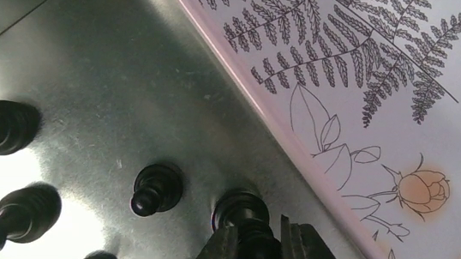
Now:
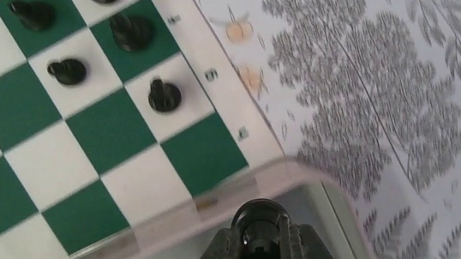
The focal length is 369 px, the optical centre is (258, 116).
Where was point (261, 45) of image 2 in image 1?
out of view
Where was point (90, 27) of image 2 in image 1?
out of view
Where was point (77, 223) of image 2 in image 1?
out of view
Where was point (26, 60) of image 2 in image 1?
out of view
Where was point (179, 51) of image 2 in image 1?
out of view
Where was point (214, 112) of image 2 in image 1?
out of view
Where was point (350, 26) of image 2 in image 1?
out of view
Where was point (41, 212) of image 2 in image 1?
out of view
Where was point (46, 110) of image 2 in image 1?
out of view
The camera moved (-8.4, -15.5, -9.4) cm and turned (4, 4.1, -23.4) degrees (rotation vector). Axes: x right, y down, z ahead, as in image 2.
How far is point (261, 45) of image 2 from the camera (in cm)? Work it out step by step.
Same point in image 1: out of view, so can't triangulate
Estimated depth ≈ 21.2 cm
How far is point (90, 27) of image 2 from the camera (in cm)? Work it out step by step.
Same point in image 1: out of view, so can't triangulate
Estimated depth ≈ 20.1 cm
